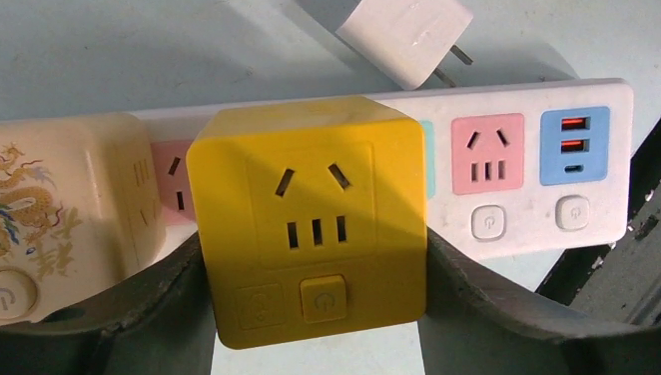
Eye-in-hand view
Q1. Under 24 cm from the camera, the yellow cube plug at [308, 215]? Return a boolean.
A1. True

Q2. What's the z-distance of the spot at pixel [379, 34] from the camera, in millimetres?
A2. Roughly 176 mm.

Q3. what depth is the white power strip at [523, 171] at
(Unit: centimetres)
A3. The camera is 19.3 cm from the white power strip at [523, 171].

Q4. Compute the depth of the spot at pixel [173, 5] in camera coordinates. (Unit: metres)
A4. 0.187 m, roughly.

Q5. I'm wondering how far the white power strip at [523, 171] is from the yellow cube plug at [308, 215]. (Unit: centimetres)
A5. roughly 12.6 cm

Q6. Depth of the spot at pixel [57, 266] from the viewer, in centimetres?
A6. Around 11.5 cm.

